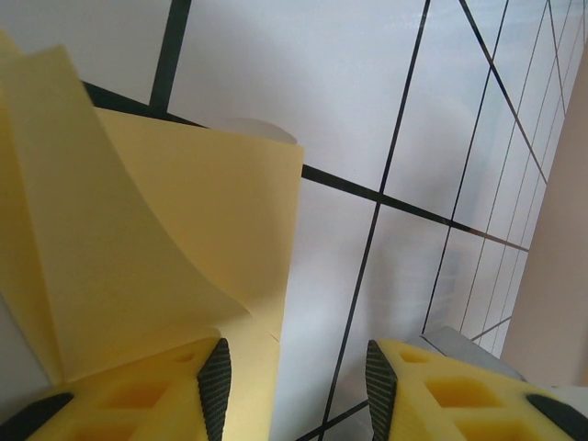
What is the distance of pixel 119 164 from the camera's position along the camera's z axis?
2.62 inches

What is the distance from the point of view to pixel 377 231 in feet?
0.501

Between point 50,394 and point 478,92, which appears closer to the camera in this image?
point 50,394

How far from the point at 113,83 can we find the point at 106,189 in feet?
0.063

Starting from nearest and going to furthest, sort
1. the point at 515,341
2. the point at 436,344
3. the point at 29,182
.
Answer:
the point at 29,182
the point at 436,344
the point at 515,341

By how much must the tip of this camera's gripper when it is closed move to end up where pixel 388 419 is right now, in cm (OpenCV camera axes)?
(1.9, 0.8, -1.7)

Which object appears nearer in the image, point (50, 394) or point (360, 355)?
point (50, 394)

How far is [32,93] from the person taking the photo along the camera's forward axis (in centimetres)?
5.5

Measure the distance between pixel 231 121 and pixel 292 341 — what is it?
76mm

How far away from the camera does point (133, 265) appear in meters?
0.072

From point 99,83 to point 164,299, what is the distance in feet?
0.147

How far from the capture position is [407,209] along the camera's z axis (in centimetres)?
17.2

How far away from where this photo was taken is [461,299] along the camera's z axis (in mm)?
287

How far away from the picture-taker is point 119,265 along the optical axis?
70 millimetres

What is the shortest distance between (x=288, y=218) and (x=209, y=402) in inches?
2.07

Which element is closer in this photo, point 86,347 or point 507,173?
point 86,347

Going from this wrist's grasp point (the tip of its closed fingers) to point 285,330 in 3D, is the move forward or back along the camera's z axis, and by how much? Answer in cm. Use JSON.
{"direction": "forward", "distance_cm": 2.5}

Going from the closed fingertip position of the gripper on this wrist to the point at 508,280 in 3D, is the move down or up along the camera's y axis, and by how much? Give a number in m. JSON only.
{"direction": "down", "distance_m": 0.037}

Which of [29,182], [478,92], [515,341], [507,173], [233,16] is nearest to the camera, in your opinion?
[29,182]

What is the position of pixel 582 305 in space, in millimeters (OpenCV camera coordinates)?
(435, 124, 539)

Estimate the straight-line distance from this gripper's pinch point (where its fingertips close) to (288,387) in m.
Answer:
0.041

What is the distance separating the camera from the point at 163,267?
0.256ft

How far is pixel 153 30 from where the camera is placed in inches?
2.67

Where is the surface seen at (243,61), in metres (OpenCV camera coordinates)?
(-0.011, -0.038, 0.084)

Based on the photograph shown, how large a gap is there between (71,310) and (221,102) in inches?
2.06

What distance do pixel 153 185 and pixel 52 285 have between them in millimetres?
25

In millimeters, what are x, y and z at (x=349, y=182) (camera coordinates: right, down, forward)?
(20, -14, 129)
